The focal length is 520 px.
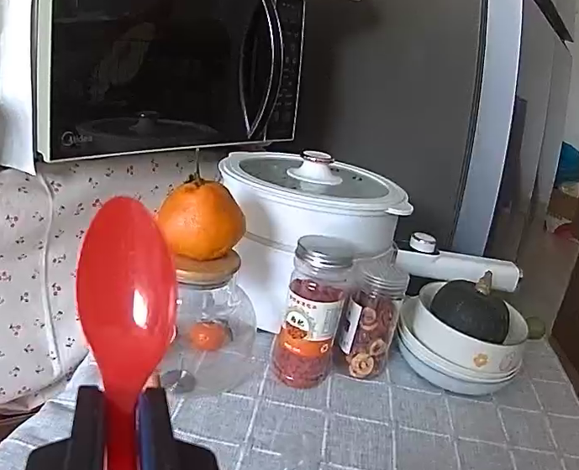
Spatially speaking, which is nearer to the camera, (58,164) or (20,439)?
(20,439)

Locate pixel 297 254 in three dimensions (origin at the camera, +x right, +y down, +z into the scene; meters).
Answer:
(0.008, 0.018, 0.492)

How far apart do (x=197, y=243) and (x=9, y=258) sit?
0.271 metres

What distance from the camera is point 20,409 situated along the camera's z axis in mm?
568

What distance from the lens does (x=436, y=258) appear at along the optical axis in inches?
25.97

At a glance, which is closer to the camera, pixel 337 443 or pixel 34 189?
pixel 337 443

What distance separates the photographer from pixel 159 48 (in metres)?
0.601

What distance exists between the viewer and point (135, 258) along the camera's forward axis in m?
0.133

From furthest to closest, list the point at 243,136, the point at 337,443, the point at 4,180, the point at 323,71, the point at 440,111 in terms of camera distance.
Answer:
the point at 323,71, the point at 440,111, the point at 243,136, the point at 4,180, the point at 337,443

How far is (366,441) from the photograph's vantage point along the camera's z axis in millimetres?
458

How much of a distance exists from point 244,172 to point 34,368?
0.358 meters

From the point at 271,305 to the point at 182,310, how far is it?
0.138 m

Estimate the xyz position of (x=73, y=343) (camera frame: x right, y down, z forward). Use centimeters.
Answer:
(-27.9, 14.3, 62.4)

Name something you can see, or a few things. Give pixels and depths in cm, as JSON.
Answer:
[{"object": "red plastic spoon", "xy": [125, 282], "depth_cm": 13.0}, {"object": "bench", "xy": [436, 442], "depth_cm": 47.4}]

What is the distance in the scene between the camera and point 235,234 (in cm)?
46.6

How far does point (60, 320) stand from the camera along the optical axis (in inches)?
24.31

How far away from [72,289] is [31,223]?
0.120 meters

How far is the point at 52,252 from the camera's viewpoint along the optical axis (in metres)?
0.602
